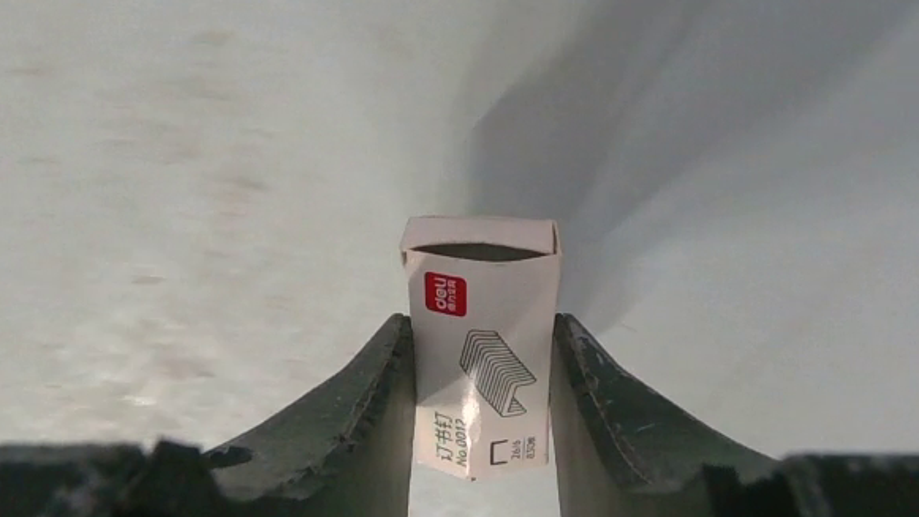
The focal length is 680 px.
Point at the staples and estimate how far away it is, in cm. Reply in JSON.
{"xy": [481, 272], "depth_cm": 12.8}
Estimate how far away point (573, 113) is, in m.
0.148
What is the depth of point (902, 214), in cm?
15.8
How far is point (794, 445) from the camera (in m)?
0.186
